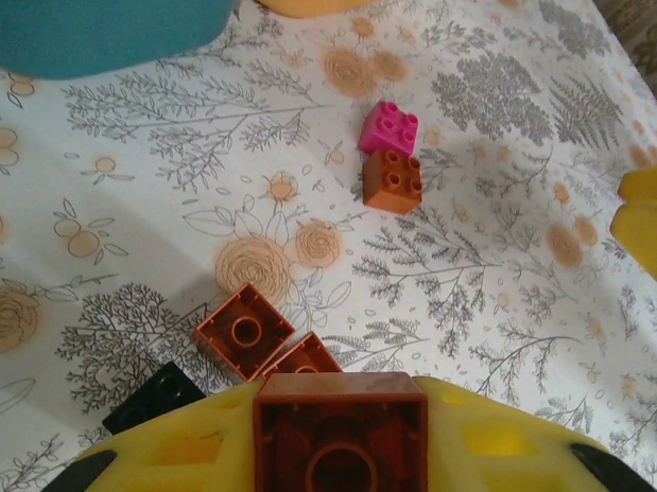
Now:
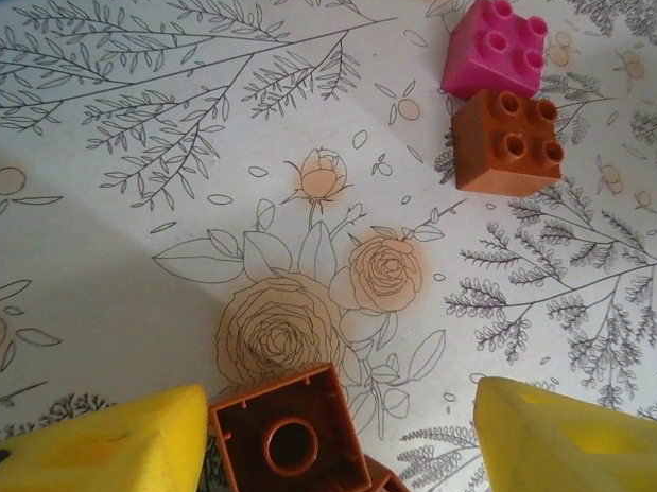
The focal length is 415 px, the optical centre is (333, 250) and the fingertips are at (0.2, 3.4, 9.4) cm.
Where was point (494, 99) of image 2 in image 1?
[384, 153]
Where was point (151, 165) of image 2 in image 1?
[185, 167]
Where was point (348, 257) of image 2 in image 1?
[295, 233]
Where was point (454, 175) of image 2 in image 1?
[362, 197]
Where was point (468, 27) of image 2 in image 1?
[373, 114]
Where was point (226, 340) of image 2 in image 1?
[221, 268]
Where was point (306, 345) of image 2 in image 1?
[267, 277]
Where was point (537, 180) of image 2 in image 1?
[407, 201]
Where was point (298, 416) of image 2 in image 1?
[251, 315]
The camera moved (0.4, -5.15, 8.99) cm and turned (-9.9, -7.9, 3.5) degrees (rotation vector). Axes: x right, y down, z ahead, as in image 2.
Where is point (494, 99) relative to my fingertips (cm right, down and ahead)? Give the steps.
Match in image 1: (384, 153)
Lens distortion: small
With the camera's turn undone = (384, 153) rotated by (9.9, 7.9, -3.5) degrees = (440, 64)
Disparity in x = 440 - 494 = -54 px
Pixels from centre = 440 - 333 = 107 px
Depth = (focal length * move right - pixels from centre * move ahead) / disparity = (415 * 0.4 - 107 * 8.99) / (-54) = (166 - 961.93) / (-54) = -795.93 / (-54) = 14.7 cm
Right of the camera = (x - centre x) * depth / focal length = (494 - 333) * 14.7 / 415 = 5.7 cm
Down from the camera = (y - centre y) * depth / focal length = (99 - 250) * 14.7 / 415 = -5.3 cm
From the fingertips = (right, down, depth) - fingertips = (5.7, -5.3, 14.7) - (0.2, 3.4, 9.4) = (5.5, -8.7, 5.3) cm
Between the fingers? no
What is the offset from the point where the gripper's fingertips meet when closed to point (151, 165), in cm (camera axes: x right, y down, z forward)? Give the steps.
Match in image 1: (185, 167)
Lens distortion: small
With the camera's turn undone = (185, 167) rotated by (9.9, 7.9, -3.5) degrees = (235, 102)
Disparity in x = 235 - 151 = 84 px
Pixels from centre = 235 - 333 = -98 px
Depth = (focal length * move right - pixels from centre * move ahead) / disparity = (415 * 0.4 - (-98) * 8.99) / 84 = (166 - (-881.02)) / 84 = 1047.02 / 84 = 12.5 cm
Right of the camera = (x - centre x) * depth / focal length = (151 - 333) * 12.5 / 415 = -5.5 cm
Down from the camera = (y - centre y) * depth / focal length = (165 - 250) * 12.5 / 415 = -2.6 cm
From the fingertips = (right, down, depth) - fingertips = (-5.5, -2.6, 12.5) - (0.2, 3.4, 9.4) = (-5.7, -6.0, 3.1) cm
Between the fingers? no
